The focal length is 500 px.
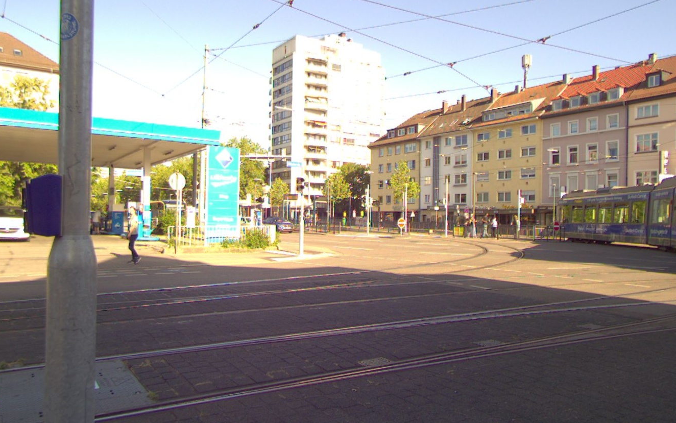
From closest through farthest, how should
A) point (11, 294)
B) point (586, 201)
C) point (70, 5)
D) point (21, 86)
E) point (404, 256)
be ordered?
point (70, 5)
point (11, 294)
point (404, 256)
point (586, 201)
point (21, 86)

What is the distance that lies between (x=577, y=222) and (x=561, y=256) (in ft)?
62.4

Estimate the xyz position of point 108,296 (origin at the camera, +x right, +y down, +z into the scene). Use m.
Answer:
(-3.63, 1.29, 7.64)

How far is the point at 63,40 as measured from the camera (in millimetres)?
1576

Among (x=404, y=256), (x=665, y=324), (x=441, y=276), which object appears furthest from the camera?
(x=404, y=256)

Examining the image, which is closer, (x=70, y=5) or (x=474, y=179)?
(x=70, y=5)

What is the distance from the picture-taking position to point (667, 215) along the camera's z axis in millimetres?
24721

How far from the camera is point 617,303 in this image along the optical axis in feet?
28.3

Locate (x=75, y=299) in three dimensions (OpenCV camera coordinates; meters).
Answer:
(-4.05, 1.30, 7.42)

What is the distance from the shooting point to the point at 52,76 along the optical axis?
1478 millimetres

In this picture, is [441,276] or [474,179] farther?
[474,179]

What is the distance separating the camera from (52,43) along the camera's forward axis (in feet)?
4.84

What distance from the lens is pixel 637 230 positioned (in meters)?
28.2

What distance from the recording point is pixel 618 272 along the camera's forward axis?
13.3 metres

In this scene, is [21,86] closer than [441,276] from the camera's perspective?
No

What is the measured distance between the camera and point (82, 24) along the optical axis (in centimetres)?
163

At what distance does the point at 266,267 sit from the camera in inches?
505

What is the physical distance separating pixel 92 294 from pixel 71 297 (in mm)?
459

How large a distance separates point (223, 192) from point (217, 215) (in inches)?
35.3

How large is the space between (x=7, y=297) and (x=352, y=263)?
883 cm

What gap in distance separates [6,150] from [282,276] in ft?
87.1

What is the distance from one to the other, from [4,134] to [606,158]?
194ft

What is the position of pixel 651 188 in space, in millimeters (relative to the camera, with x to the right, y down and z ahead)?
(15651, -1122, 26883)
